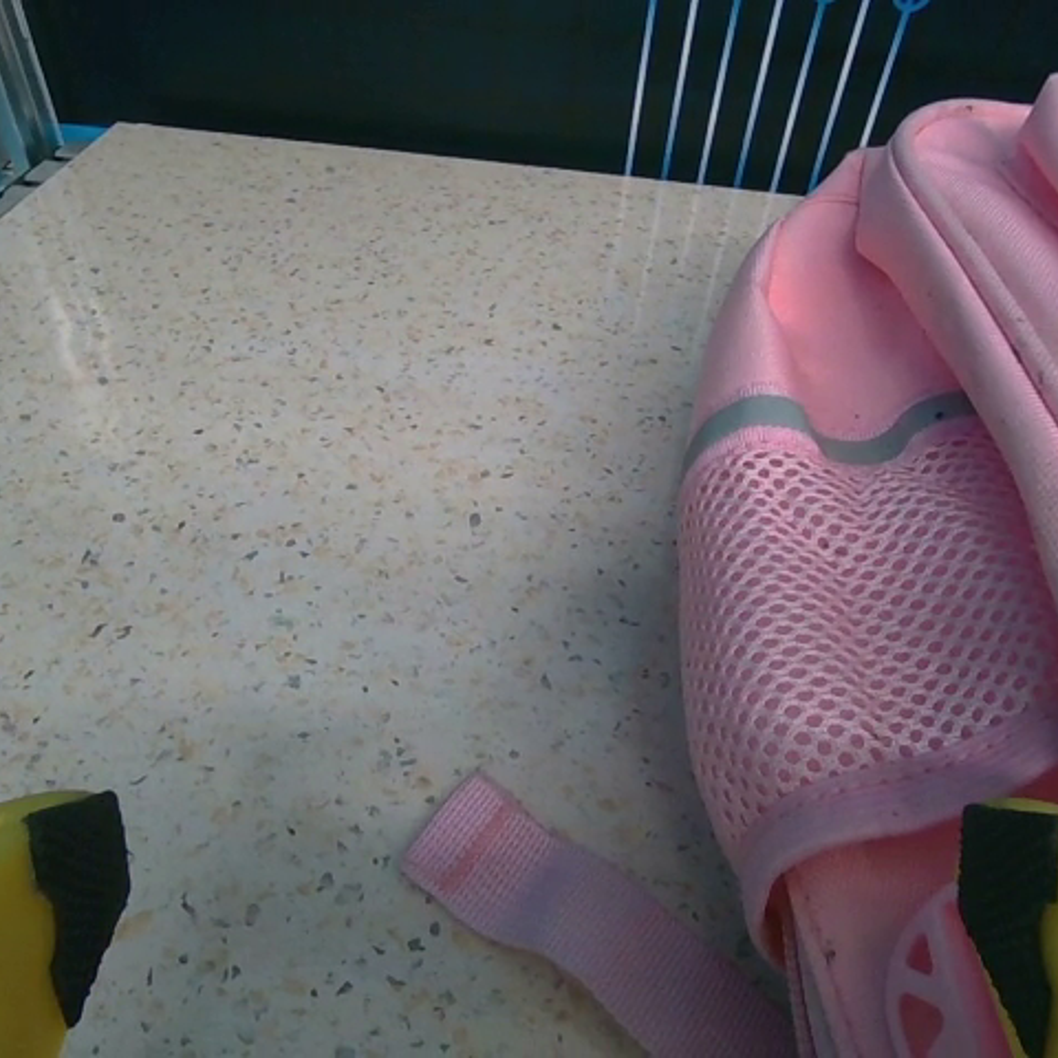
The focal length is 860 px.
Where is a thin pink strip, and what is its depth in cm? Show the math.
Position in the image: (525, 887)
Opposite edges: (580, 982), (642, 894)
Size in pixels = √((642 − 580)² + (982 − 894)²) = 108 px
Actual size ≈ 2.1 cm
Distance from the camera = focal length × actual size / size in pixels = 860 × 2.1 / 108 = 16.7 cm
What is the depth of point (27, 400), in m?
0.27
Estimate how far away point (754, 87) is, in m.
0.40
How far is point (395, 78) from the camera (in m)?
0.42
